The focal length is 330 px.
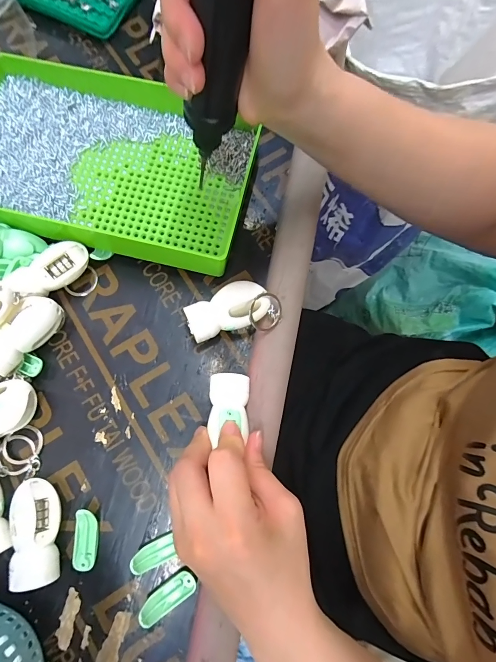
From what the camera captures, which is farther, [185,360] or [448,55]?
[448,55]

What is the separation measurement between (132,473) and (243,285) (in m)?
0.17

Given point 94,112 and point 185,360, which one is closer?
point 185,360

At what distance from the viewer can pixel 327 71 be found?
0.653 ft

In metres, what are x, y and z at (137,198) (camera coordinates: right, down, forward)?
(-0.098, -0.113, 0.294)

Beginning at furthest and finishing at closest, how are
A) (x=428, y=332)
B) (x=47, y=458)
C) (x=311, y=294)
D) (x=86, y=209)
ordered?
(x=311, y=294), (x=428, y=332), (x=86, y=209), (x=47, y=458)

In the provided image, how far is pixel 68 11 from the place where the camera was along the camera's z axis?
1.162 ft

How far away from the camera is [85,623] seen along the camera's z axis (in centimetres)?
20.3

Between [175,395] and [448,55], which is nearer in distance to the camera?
[175,395]

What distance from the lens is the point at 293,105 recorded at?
0.686 ft

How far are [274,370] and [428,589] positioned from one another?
21.0cm

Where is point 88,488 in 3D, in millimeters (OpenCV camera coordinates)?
(-121, 119, 230)

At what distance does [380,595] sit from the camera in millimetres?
287

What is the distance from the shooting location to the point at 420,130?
25.3 centimetres

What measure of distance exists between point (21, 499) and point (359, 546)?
0.938ft

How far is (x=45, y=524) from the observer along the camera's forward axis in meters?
0.20

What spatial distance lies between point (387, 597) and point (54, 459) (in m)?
0.30

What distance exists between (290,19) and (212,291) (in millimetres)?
168

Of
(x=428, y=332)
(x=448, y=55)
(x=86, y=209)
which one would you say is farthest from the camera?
(x=428, y=332)

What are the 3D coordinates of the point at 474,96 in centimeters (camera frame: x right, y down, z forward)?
(21.5, -22.3, 37.4)

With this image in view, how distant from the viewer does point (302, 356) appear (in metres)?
0.42

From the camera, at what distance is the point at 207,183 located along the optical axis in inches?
11.97

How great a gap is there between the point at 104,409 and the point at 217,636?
0.575ft
